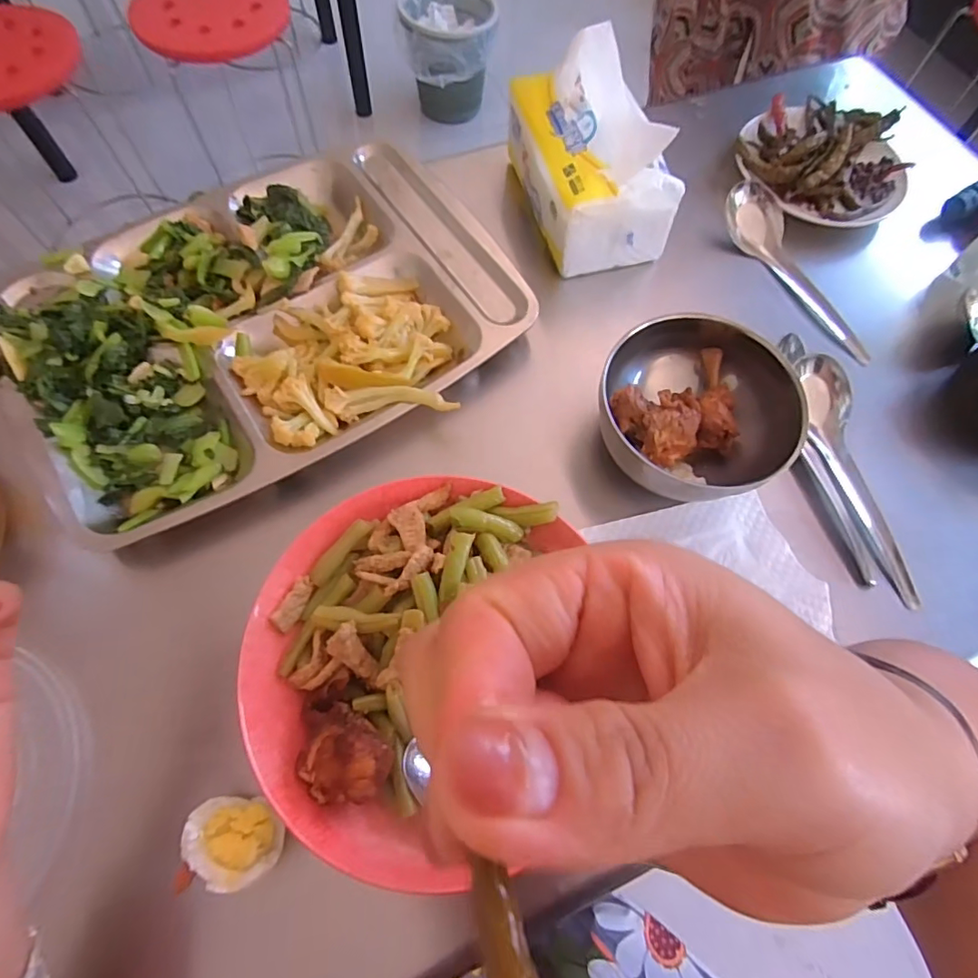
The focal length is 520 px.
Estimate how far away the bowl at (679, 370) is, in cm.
34.3
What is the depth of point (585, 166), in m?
0.366
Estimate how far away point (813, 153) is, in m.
0.440
